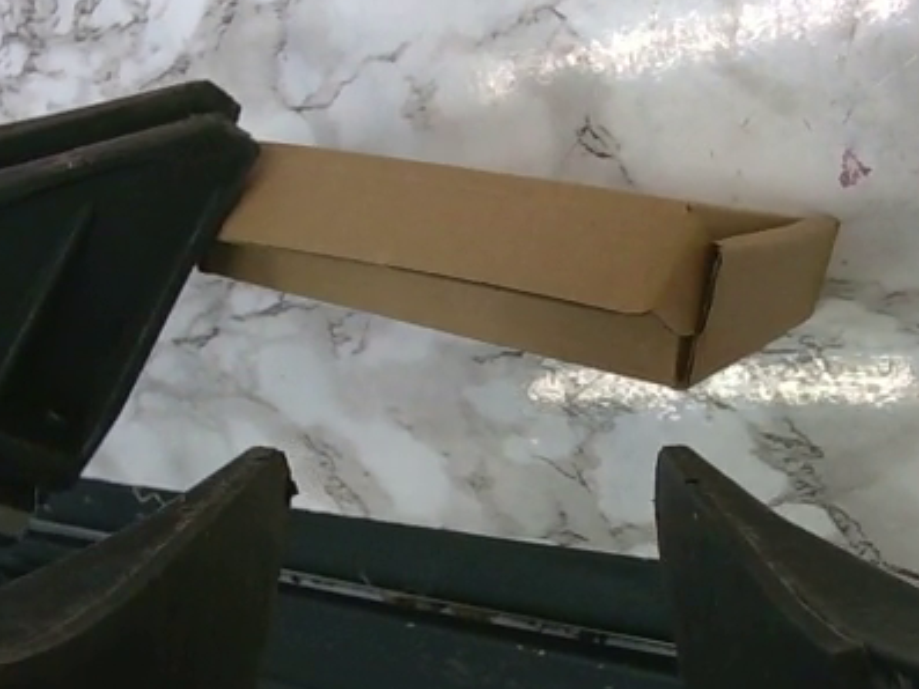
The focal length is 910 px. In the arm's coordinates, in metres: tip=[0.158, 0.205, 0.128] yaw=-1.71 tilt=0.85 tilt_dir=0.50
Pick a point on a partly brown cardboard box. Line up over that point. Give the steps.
Partly brown cardboard box: pixel (609, 278)
Spot straight below the gripper: (730, 342)
Gap right in the image ≈ 0.014 m (measured in the arm's xy plane; from this camera angle, the point appears left of the landing spot)
Gap up in the image ≈ 0.030 m
Image right, in the arm's axes = (cos(yaw), sin(yaw)) = (cos(-1.71), sin(-1.71)) = (-0.139, -0.990)
Image up, in the arm's axes = (-sin(yaw), cos(yaw)) = (0.990, -0.139)
Move = gap right × image right + gap up × image up = 0.014 × (-0.139, -0.990) + 0.030 × (0.990, -0.139) = (0.028, -0.018) m
Target = tip + move = (0.158, 0.205) + (0.028, -0.018) = (0.186, 0.187) m
Distance to move = √(0.028² + (-0.018)²) = 0.033 m
Lined up before the move (within 0.02 m)? 0.033 ≥ 0.02, so no
